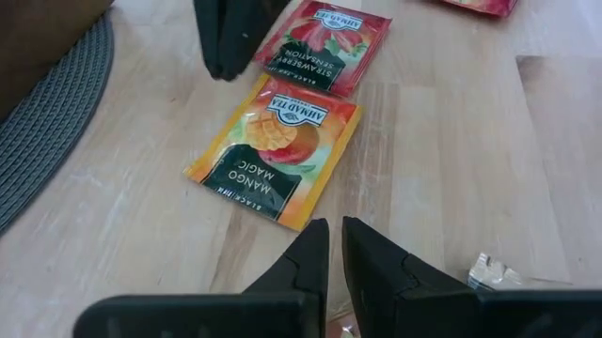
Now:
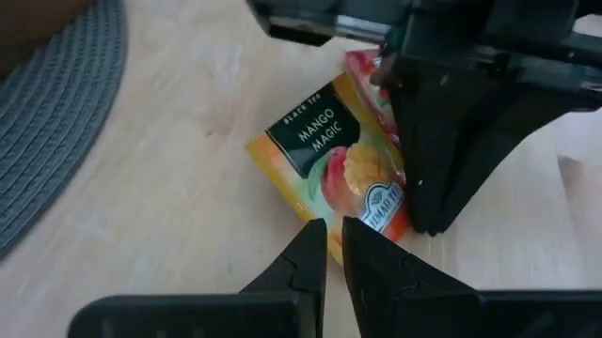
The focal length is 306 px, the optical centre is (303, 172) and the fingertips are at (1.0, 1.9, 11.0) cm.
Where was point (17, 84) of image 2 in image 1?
[38, 94]
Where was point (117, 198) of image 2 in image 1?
[104, 156]
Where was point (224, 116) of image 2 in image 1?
[184, 87]
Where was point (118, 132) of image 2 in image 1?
[106, 112]
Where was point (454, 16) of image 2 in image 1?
out of view
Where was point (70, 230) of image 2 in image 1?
[73, 181]
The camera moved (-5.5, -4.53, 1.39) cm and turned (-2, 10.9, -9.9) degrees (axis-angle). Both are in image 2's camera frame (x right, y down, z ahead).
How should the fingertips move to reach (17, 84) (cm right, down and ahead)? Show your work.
Match in image 1: (38, 94)
Lens distortion: small
With the camera's turn undone = (38, 94) rotated by (2, -10.9, 9.9) degrees = (-66, 3)
Shift in x = -66 − 17 = -83 px
Pixels from centre = -66 − 303 = -369 px
Depth = (focal length × move right − pixels from centre × move ahead) / shift = (306 × (-5.5) − (-369) × 1.39) / (-83) = (-1683 − (-512.91)) / (-83) = -1170.09 / (-83) = 14.1 cm
Right of the camera ≈ -13.4 cm
Down from the camera ≈ -4.1 cm
From the fingertips = (right, down, depth) − fingertips = (-13.4, -4.1, 14.1) − (1.0, 1.9, 11.0) = (-14.4, -6.0, 3.1) cm
Would closing now pinch that exact spot? no
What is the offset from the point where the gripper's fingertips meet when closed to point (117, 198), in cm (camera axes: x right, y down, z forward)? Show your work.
Match in image 1: (104, 156)
Lens distortion: small
With the camera's turn undone = (104, 156) rotated by (2, -10.9, 9.9) degrees = (15, 96)
Shift in x = 15 − 117 = -102 px
Pixels from centre = 15 − 303 = -288 px
Depth = (focal length × move right − pixels from centre × move ahead) / shift = (306 × (-5.5) − (-288) × 1.39) / (-102) = (-1683 − (-400.32)) / (-102) = -1282.68 / (-102) = 12.6 cm
Right of the camera = (x − centre x) × depth / focal length = (117 − 303) × 12.6 / 306 = -7.7 cm
Down from the camera = (y − centre y) × depth / focal length = (198 − 172) × 12.6 / 306 = 1.1 cm
From the fingertips = (right, down, depth) − fingertips = (-7.7, 1.1, 12.6) − (1.0, 1.9, 11.0) = (-8.7, -0.8, 1.6) cm
Would closing now pinch that exact spot? no
